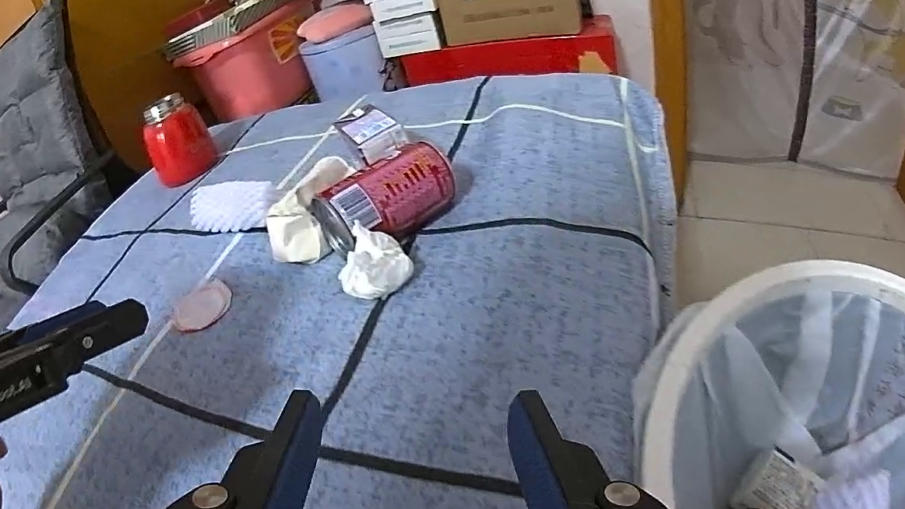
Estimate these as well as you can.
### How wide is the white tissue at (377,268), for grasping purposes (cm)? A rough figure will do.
4 centimetres.

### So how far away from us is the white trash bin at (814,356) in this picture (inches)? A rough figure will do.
9 inches.

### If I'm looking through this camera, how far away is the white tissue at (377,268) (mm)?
266 millimetres.

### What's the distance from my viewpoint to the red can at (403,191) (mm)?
294 millimetres.

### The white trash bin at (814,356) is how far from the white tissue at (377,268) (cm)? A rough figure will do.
28 centimetres.

